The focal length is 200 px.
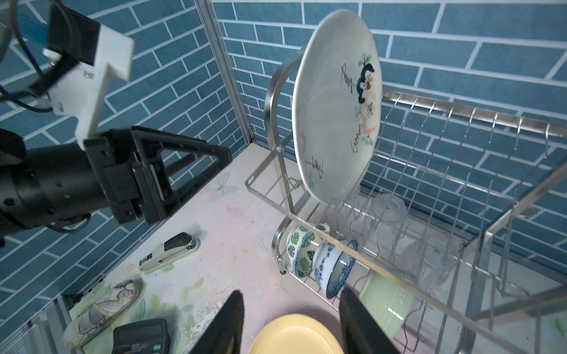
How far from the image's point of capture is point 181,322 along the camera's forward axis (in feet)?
1.514

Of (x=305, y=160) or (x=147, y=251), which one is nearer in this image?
(x=305, y=160)

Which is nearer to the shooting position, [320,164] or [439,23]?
[320,164]

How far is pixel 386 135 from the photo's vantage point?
48.2 centimetres

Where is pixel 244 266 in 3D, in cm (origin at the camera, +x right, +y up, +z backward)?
(-11.4, -19.9, -51.9)

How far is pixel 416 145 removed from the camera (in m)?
0.453

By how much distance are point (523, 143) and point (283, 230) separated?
43.9cm

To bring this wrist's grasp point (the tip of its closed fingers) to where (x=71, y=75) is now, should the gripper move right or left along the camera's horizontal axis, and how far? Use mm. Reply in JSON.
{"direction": "left", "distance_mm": 155}

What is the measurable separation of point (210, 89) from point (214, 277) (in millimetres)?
543

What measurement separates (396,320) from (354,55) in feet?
1.180

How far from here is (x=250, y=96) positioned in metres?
0.705

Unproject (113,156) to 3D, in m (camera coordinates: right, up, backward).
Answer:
(-0.123, 0.019, -0.140)

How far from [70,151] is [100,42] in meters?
0.077

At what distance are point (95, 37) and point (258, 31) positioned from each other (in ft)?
1.513

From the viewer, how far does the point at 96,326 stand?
0.454 m

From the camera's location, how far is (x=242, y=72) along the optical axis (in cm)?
64.7

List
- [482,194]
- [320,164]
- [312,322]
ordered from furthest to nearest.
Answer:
[482,194] > [312,322] > [320,164]

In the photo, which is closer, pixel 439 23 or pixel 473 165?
pixel 439 23

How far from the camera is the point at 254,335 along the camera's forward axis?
0.428 metres

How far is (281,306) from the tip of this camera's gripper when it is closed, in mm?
415

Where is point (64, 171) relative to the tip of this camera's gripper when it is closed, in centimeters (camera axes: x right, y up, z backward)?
(-15.3, 5.9, -4.3)

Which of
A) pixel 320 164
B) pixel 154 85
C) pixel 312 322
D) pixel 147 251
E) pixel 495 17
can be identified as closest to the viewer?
pixel 320 164

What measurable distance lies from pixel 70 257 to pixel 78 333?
7.18 inches

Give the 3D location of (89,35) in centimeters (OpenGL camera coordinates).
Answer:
(-14.1, 9.9, -14.1)

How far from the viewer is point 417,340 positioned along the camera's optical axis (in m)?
0.387

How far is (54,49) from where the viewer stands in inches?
5.32

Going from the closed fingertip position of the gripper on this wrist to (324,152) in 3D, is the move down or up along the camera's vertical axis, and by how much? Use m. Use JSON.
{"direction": "up", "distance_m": 0.087}
